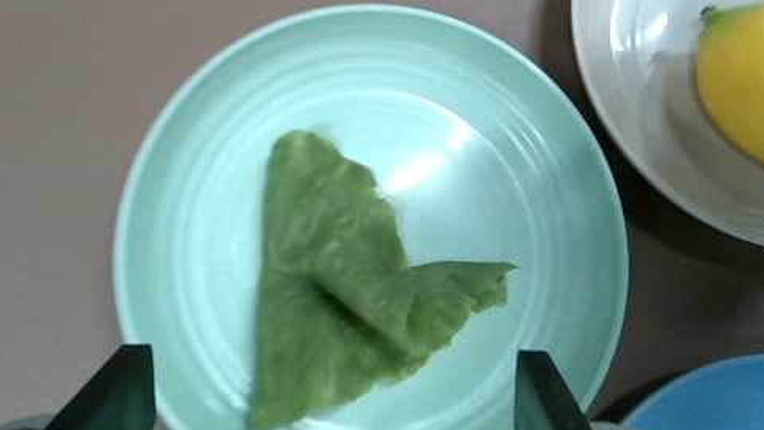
[request] whats the distance gripper tips -> the lettuce at x=338, y=291
A) 71 millimeters
B) 44 millimeters
[reply] A)
